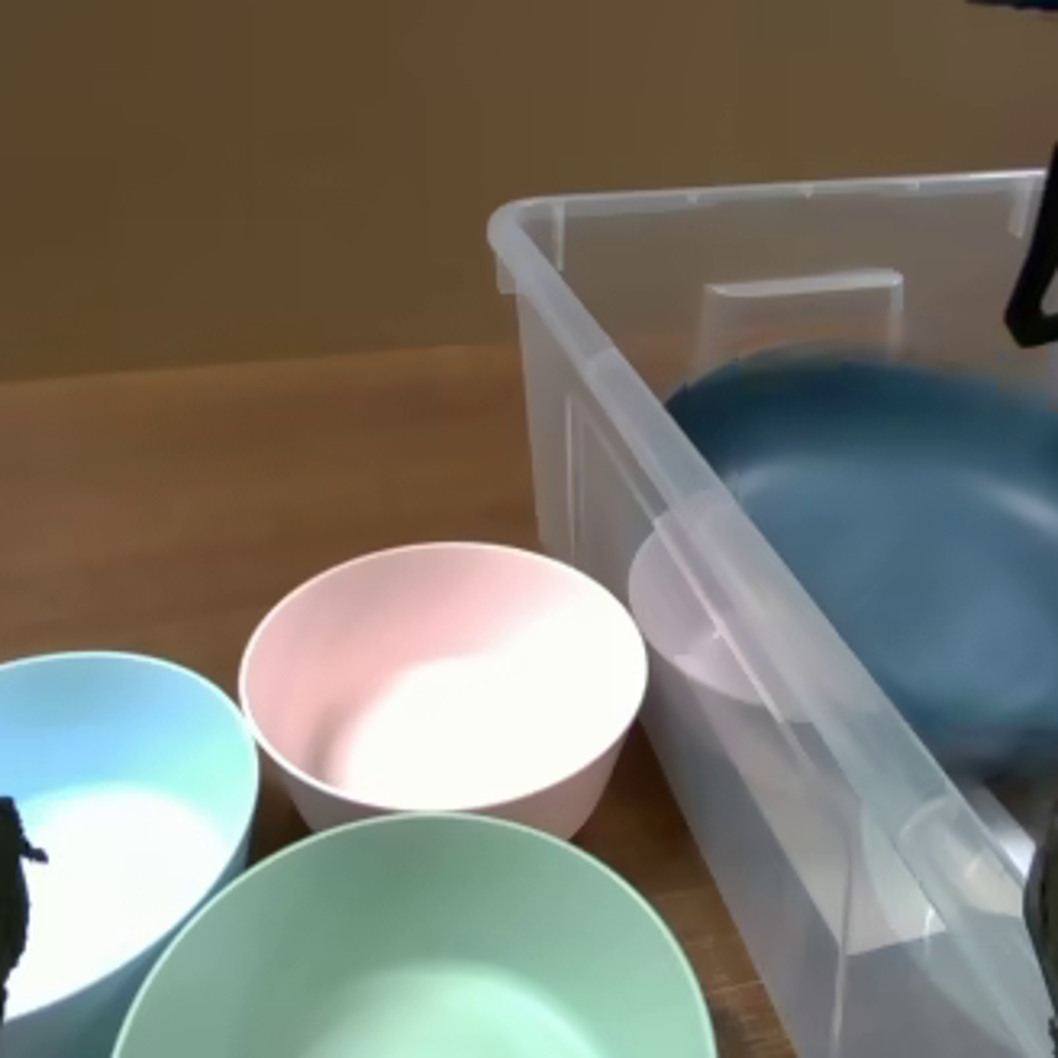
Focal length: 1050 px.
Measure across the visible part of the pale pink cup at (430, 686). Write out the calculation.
True span ≈ 11.7 cm
Endpoints: (243, 679), (643, 695)
Span in pixels = sqrt((643 - 243)^2 + (695 - 679)^2) = 400 px
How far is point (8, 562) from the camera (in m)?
0.432
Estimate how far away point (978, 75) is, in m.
0.606
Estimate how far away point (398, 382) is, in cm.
57.9
